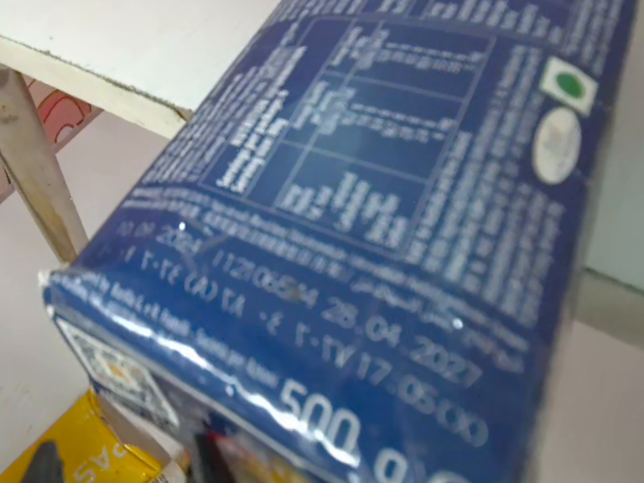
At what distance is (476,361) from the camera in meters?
0.08

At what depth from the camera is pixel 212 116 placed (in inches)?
4.29

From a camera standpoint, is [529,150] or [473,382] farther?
[529,150]

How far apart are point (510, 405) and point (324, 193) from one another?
0.03 meters

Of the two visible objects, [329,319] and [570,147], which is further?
[570,147]

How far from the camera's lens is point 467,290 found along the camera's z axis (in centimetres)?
8.7

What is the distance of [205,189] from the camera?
9.6 cm

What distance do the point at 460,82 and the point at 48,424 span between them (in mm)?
459

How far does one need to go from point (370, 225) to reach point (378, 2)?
0.06m

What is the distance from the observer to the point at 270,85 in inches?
4.37

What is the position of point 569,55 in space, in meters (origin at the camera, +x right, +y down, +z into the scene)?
(0.040, -0.031, 0.114)

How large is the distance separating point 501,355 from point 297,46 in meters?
0.07

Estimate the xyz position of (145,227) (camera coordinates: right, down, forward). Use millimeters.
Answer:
(-29, -2, 92)

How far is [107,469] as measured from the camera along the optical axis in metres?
0.41

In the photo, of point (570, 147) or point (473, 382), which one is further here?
point (570, 147)

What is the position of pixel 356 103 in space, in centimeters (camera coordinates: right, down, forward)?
(0.5, -2.3, 10.6)

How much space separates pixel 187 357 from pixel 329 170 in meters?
0.04

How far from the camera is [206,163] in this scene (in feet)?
0.33

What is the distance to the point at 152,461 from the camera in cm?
42.9

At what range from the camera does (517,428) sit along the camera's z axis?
0.262 feet
